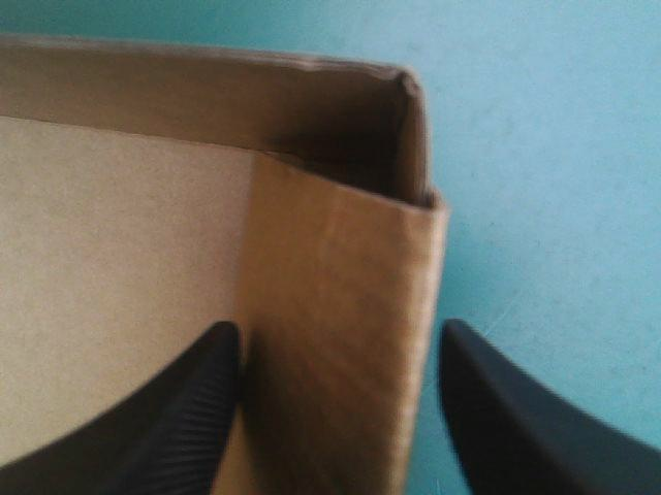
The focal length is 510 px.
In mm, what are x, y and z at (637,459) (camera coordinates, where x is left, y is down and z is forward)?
(-40, 31, 67)

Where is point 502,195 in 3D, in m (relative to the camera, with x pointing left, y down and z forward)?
(-0.055, -0.009, 0.163)

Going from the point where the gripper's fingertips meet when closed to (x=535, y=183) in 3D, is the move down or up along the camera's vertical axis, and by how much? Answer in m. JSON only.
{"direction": "up", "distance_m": 0.045}

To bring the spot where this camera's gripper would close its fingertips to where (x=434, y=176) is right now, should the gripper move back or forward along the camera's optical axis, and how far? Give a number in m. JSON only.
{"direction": "forward", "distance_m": 0.041}

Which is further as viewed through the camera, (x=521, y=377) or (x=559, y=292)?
(x=559, y=292)

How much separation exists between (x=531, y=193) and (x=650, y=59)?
0.052m

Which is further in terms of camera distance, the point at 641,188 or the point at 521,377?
the point at 641,188

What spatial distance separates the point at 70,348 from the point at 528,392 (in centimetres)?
15.4

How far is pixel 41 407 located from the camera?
0.182m

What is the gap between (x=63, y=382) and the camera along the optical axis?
7.10 inches

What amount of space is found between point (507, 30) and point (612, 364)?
0.367ft

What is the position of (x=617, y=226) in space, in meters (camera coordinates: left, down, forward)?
(-0.090, 0.001, 0.161)

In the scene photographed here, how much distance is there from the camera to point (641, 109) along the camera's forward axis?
0.156 m

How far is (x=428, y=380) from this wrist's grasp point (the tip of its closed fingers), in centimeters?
6.5

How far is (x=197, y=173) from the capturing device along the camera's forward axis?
167 millimetres

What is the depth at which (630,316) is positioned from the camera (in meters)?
0.165

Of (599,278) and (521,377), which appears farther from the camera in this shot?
(599,278)

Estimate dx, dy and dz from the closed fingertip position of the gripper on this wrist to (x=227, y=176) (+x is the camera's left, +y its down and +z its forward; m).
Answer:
(0.035, -0.047, 0.044)

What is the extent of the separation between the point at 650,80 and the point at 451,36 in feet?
0.199

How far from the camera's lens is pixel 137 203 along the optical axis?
0.170 metres

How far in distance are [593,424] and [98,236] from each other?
0.153 m

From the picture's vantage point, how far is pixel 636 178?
15.9 centimetres

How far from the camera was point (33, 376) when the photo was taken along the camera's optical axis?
0.593 feet

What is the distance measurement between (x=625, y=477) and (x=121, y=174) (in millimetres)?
157

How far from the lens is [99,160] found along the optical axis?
0.554 feet
